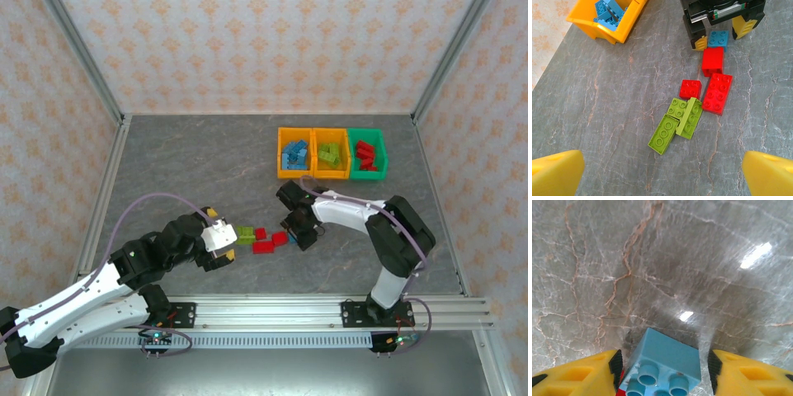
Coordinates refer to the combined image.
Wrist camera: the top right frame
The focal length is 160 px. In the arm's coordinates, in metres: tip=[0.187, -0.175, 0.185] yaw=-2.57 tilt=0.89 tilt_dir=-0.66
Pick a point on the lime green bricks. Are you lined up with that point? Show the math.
Lime green bricks: at (685, 119)
Where the gripper would land if it went straight down: (708, 159)
Offset right in the picture ≈ -0.024 m
Offset up in the picture ≈ 0.058 m
Picture right, in the arm's axes = (cos(yaw), sin(yaw)) = (cos(-2.57), sin(-2.57)) = (-0.841, -0.541)
Picture up, in the arm's axes = (-sin(yaw), cos(yaw)) = (0.541, -0.841)
Move = offset right · picture right + offset up · picture up = -0.024 · (-0.841, -0.541) + 0.058 · (0.541, -0.841) = (0.052, -0.036) m
New position = tip + move = (0.187, -0.175) + (0.052, -0.036) = (0.239, -0.211) m
Distance to move = √(0.052² + (-0.036)²) = 0.063 m
Lined up (within 0.02 m)? 0.063 ≥ 0.02, so no
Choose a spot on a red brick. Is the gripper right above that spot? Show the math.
Red brick: at (713, 60)
Where the gripper would land if it went straight down: (708, 159)
Offset right in the picture ≈ 0.028 m
Offset up in the picture ≈ 0.151 m
Picture right, in the arm's axes = (cos(yaw), sin(yaw)) = (cos(-2.57), sin(-2.57)) = (-0.841, -0.541)
Picture up, in the arm's axes = (-sin(yaw), cos(yaw)) = (0.541, -0.841)
Move = offset right · picture right + offset up · picture up = 0.028 · (-0.841, -0.541) + 0.151 · (0.541, -0.841) = (0.058, -0.142) m
New position = tip + move = (0.187, -0.175) + (0.058, -0.142) = (0.245, -0.317) m
Distance to move = √(0.058² + (-0.142)²) = 0.153 m
Lined up (within 0.02 m)? 0.153 ≥ 0.02, so no
